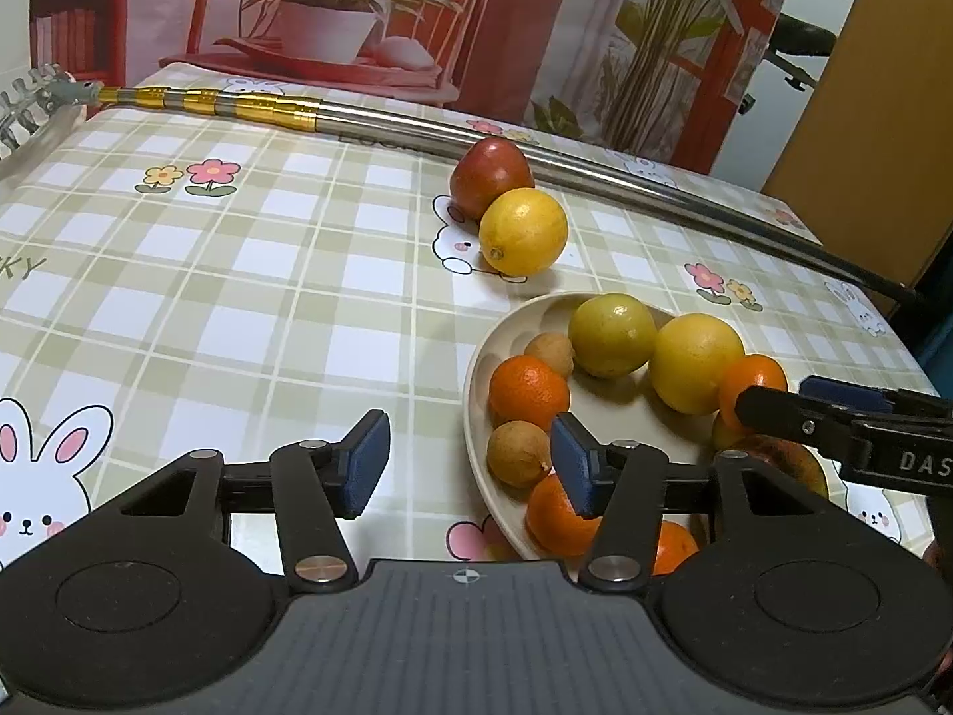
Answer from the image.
[request] The mandarin at pixel (x=526, y=390) — how wide is it in reality? Roughly is fine. Tell me briefly.
[reply] Best guess: 4 cm.
[request] I'm wondering how far the apple at pixel (x=493, y=168) is from the green-yellow fruit at pixel (x=611, y=330). Roughly is fine. Answer in a sentence.
[reply] They're about 14 cm apart.
[request] Which lies at a shorter distance from the camera: the apple at pixel (x=493, y=168) or the mandarin at pixel (x=526, y=390)? Tell me briefly.
[reply] Closer: the mandarin
